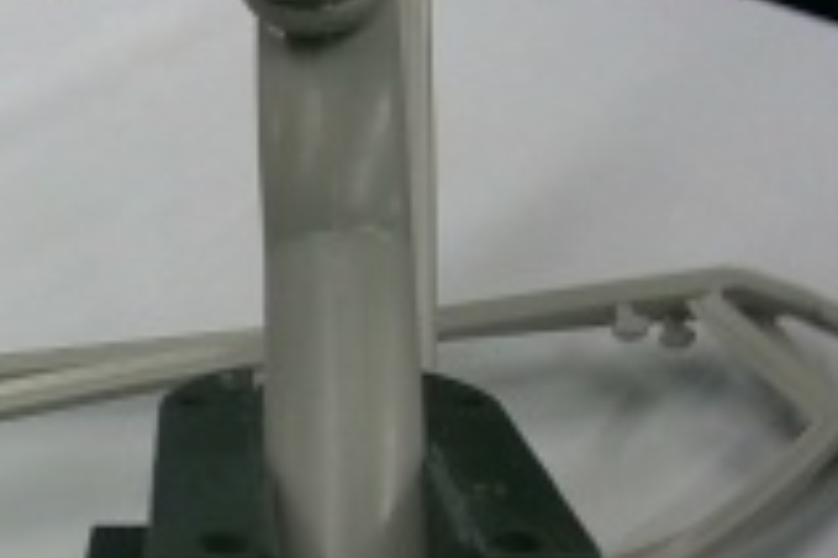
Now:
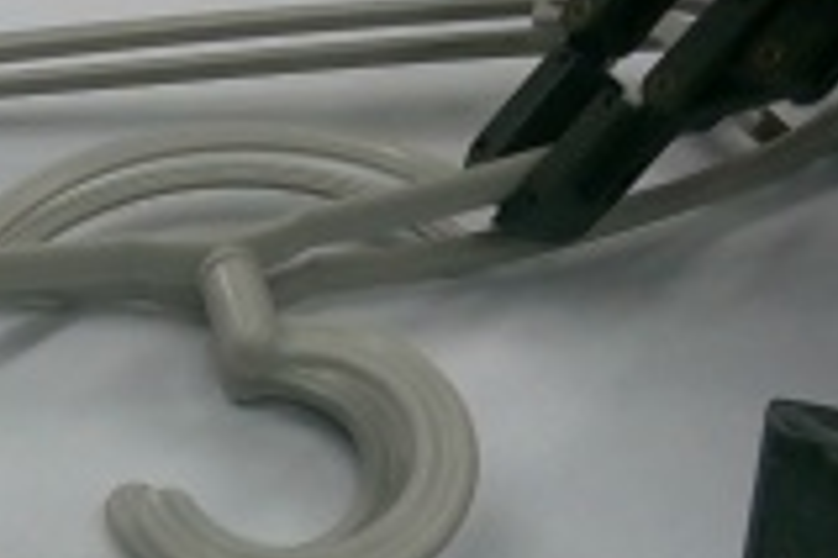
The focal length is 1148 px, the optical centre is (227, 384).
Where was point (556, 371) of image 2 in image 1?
out of view
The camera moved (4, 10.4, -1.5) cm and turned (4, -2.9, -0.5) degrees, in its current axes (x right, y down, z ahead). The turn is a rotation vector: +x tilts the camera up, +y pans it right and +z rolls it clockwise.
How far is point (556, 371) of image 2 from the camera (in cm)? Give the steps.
In image 1: out of view, so can't triangulate
Depth by eye: about 26.8 cm
